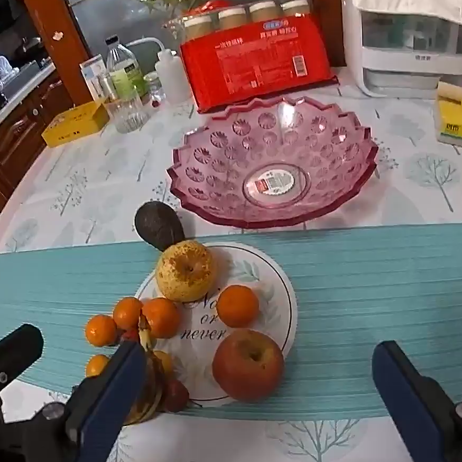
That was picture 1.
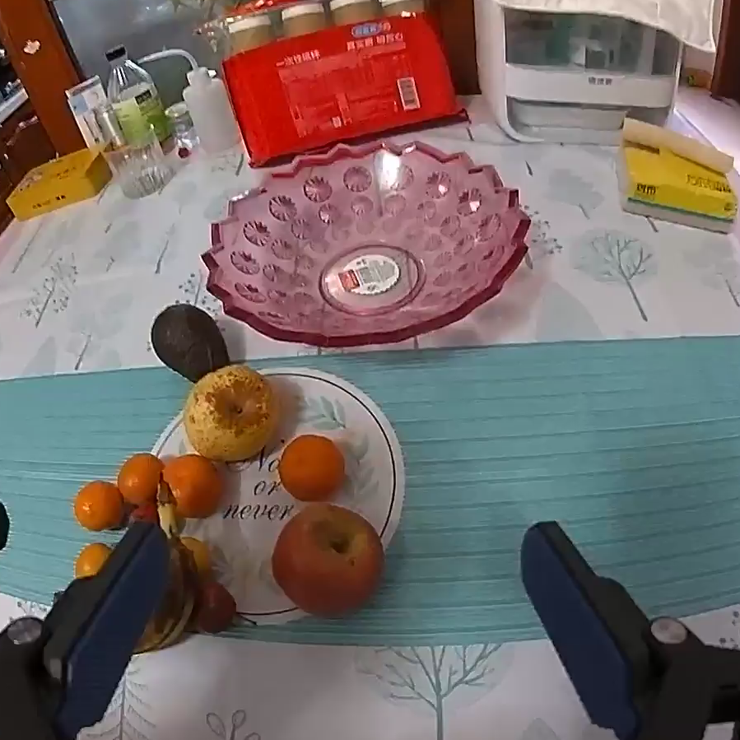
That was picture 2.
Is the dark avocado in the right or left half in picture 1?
Left.
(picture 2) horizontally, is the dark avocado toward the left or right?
Left.
